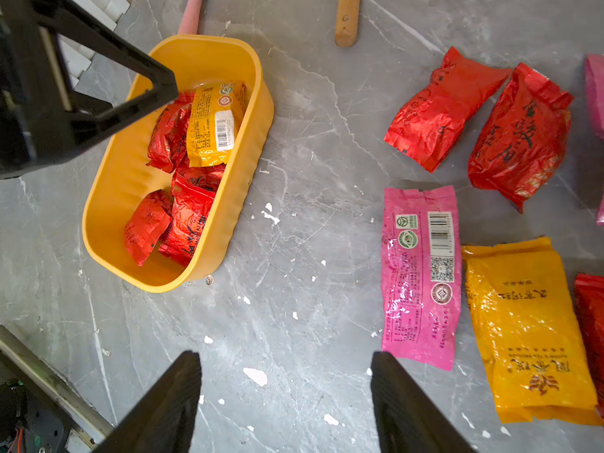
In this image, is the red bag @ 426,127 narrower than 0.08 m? Yep.
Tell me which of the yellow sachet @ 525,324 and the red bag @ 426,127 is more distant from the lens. The red bag is further.
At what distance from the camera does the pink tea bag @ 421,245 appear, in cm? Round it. It's about 21 cm away.
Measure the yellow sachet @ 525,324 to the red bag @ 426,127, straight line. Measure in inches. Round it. It comes to 6 in.
